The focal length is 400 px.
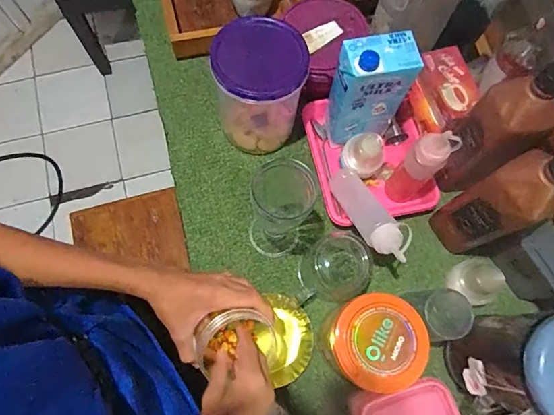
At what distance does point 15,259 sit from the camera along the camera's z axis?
1.256 feet

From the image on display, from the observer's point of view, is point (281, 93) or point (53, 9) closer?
point (281, 93)

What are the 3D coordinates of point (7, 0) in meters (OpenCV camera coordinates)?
(-1.129, -0.868, 1.693)

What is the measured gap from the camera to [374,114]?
0.616 meters

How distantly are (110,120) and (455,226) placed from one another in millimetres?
1679

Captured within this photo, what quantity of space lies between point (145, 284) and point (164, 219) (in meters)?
1.053

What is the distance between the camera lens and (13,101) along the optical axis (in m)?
1.857

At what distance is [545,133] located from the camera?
524 mm

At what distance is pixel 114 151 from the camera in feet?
6.374

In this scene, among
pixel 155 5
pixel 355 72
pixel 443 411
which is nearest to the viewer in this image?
pixel 443 411

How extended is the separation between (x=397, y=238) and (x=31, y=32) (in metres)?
2.039

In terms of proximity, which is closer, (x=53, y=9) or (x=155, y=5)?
(x=155, y=5)

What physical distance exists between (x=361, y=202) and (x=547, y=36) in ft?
5.195

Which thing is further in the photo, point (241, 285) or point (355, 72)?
point (355, 72)

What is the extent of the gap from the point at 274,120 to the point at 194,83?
0.558ft

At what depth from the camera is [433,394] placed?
1.518ft

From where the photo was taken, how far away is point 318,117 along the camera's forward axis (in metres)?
0.694

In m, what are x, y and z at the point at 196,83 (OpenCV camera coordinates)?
(-0.144, -0.222, 0.724)

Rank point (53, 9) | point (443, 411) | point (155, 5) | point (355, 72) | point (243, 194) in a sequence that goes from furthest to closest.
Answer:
point (53, 9), point (155, 5), point (243, 194), point (355, 72), point (443, 411)

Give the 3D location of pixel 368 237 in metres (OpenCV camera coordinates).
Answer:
(0.125, 0.041, 0.550)

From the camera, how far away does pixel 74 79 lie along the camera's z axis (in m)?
1.923

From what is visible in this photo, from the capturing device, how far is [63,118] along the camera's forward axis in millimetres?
1862

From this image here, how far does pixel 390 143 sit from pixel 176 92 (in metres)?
0.386
